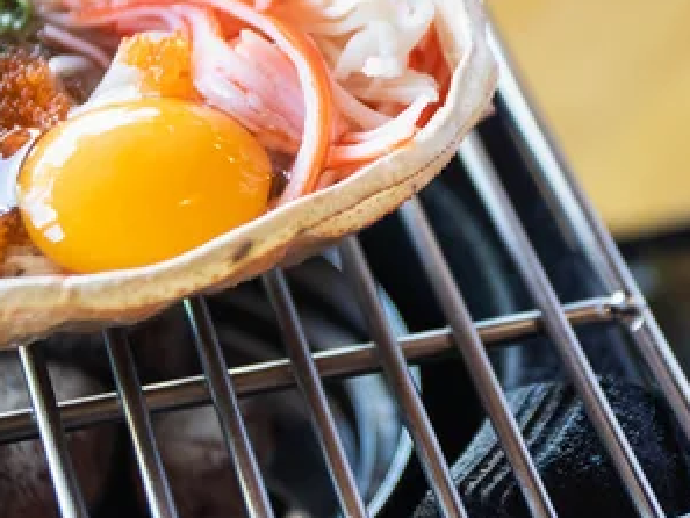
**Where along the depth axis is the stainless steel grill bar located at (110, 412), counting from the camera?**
12.7 inches.

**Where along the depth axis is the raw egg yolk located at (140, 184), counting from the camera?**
12.4 inches.

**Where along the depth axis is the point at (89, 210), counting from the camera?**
12.3 inches.

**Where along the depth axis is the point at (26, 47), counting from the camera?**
13.4 inches.

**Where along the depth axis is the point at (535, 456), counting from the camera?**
12.6 inches.

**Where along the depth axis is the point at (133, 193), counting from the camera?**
12.4 inches.

